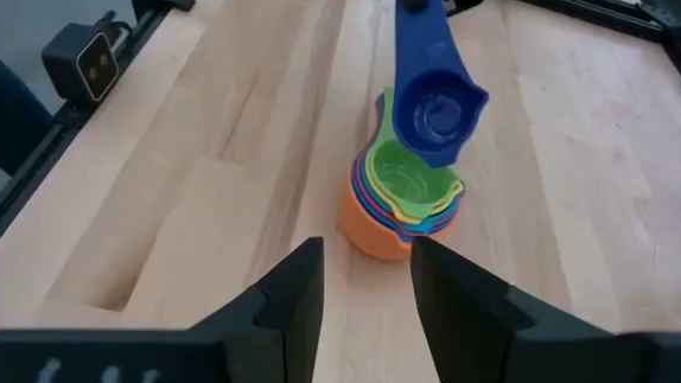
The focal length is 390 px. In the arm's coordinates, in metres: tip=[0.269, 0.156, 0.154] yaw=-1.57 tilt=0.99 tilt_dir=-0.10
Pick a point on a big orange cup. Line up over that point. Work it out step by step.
Big orange cup: pixel (377, 230)
Going straight down, the gripper lands at: (304, 368)
Offset right in the image ≈ 0.042 m
Offset up in the image ≈ 0.079 m
Image right, in the arm's axes = (cos(yaw), sin(yaw)) = (cos(-1.57), sin(-1.57)) = (0.001, -1.000)
Image up, in the arm's axes = (-sin(yaw), cos(yaw)) = (1.000, 0.001)
Move = offset right * image right + offset up * image up = 0.042 * (0.001, -1.000) + 0.079 * (1.000, 0.001) = (0.079, -0.042) m
Target = tip + move = (0.269, 0.156) + (0.079, -0.042) = (0.348, 0.114) m
Length of the move = sqrt(0.079^2 + (-0.042)^2) = 0.089 m
Lined up already (within 0.02 m)? 0.089 >= 0.02, so no
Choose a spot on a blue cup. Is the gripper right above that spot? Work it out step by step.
Blue cup: pixel (437, 112)
Going straight down, the gripper lands at: (304, 368)
Offset right in the image ≈ 0.064 m
Offset up in the image ≈ 0.125 m
Image right, in the arm's axes = (cos(yaw), sin(yaw)) = (cos(-1.57), sin(-1.57)) = (0.001, -1.000)
Image up, in the arm's axes = (-sin(yaw), cos(yaw)) = (1.000, 0.001)
Move = offset right * image right + offset up * image up = 0.064 * (0.001, -1.000) + 0.125 * (1.000, 0.001) = (0.125, -0.064) m
Target = tip + move = (0.269, 0.156) + (0.125, -0.064) = (0.394, 0.092) m
Length of the move = sqrt(0.125^2 + (-0.064)^2) = 0.140 m
Lined up (within 0.02 m)? 0.140 >= 0.02, so no
